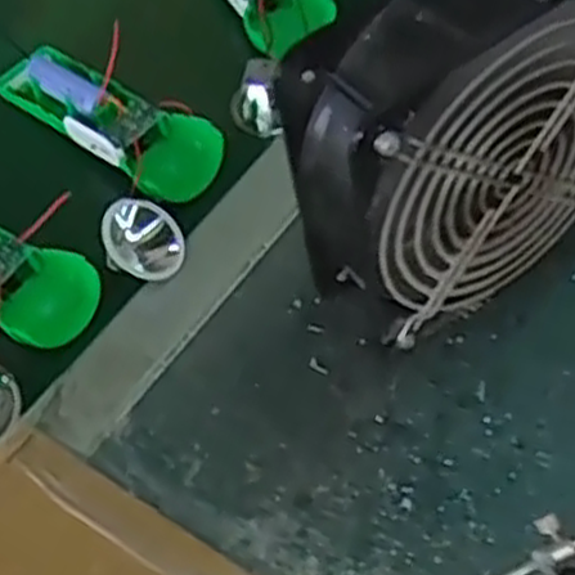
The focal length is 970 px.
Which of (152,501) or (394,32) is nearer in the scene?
(394,32)

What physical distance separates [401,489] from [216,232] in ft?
0.52

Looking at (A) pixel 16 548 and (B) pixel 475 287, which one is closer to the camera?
(A) pixel 16 548

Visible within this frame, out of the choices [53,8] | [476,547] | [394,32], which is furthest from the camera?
[53,8]

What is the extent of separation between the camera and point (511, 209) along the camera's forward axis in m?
0.41

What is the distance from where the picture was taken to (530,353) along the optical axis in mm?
433

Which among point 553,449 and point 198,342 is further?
point 198,342

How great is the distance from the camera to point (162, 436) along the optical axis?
1.411 feet

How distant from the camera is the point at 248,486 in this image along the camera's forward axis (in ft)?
1.35

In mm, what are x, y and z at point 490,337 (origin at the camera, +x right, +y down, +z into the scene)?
(92, 23, 439)

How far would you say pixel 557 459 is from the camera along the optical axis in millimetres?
403

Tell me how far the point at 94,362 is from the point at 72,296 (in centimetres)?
3.5

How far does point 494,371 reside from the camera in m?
0.43

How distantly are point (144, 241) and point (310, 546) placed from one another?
0.17 meters

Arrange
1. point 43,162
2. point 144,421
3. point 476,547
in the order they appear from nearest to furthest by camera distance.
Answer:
point 476,547
point 144,421
point 43,162

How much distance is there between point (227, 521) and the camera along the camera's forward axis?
0.40 meters

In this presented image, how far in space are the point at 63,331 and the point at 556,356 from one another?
0.757 feet

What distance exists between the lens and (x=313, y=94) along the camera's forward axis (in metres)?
0.35

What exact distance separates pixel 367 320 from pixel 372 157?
0.409 ft

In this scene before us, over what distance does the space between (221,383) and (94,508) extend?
0.08 meters

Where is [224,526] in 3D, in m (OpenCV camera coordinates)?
(-0.027, 0.101, 0.402)

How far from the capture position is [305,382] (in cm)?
44.1

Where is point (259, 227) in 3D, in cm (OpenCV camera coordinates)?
(-1.4, -2.9, 47.7)
